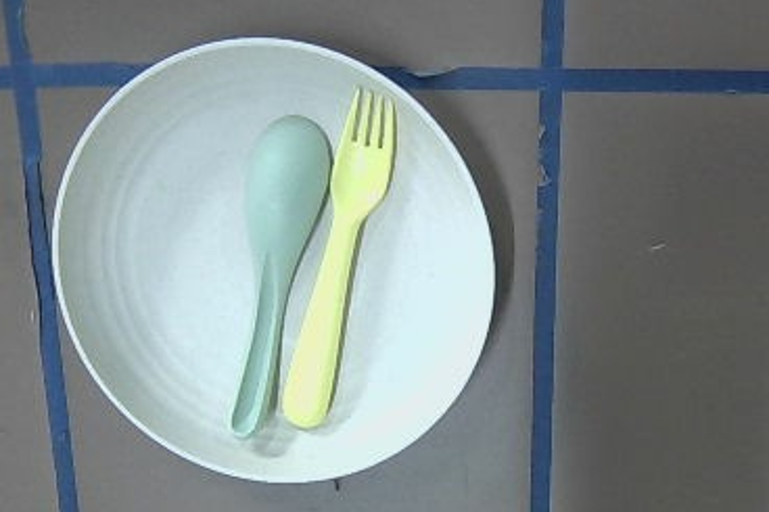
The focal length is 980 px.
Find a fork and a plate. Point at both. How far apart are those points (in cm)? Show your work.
Fork: at (335, 268), depth ≈ 45.1 cm
Plate: at (147, 276), depth ≈ 46.4 cm
Offset across the image ≈ 9.2 cm
Depth offset = 46.4 - 45.1 = 1.3 cm
Straight-line distance = √(offset across the image² + depth offset²) = √(9.2² + 1.3²) = 9.3 cm
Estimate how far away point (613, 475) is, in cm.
48.3
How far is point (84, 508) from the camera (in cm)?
50.2
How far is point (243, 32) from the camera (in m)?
0.44
